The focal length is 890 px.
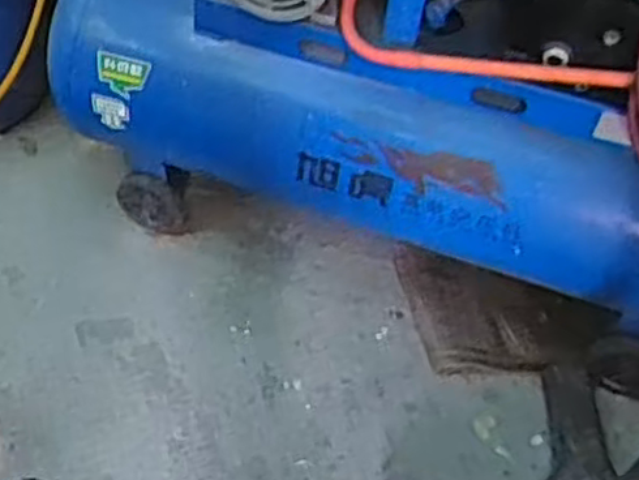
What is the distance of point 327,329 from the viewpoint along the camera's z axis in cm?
173.5

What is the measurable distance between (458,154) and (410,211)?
12.7 centimetres

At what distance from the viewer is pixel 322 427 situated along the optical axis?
1.578 m

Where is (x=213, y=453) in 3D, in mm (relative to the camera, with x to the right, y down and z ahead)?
(-187, 375, 1534)

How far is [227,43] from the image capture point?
1.537 meters

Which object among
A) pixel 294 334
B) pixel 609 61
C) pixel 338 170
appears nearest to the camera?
pixel 609 61

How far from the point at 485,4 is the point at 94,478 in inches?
39.46

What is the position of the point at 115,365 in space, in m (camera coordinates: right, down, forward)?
(-0.382, 0.235, 1.619)

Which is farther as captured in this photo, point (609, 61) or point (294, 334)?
point (294, 334)

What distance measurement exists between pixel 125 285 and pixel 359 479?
0.598 metres

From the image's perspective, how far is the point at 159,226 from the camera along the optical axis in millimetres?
1821

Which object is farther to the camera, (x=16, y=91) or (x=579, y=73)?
(x=16, y=91)

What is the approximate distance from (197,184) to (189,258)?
0.810 ft

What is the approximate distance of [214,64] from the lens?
61.53 inches

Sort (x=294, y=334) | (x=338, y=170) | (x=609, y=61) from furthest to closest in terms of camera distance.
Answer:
(x=294, y=334), (x=338, y=170), (x=609, y=61)

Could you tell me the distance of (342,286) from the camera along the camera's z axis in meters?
1.776

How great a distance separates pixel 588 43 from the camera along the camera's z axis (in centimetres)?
136.5

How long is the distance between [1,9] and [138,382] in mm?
790

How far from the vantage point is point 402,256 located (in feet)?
5.992

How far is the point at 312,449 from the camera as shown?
155.7 cm

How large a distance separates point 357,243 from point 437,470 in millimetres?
492

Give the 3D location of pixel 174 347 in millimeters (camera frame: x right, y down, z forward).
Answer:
(-278, 206, 1665)

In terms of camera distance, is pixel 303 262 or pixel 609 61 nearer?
pixel 609 61
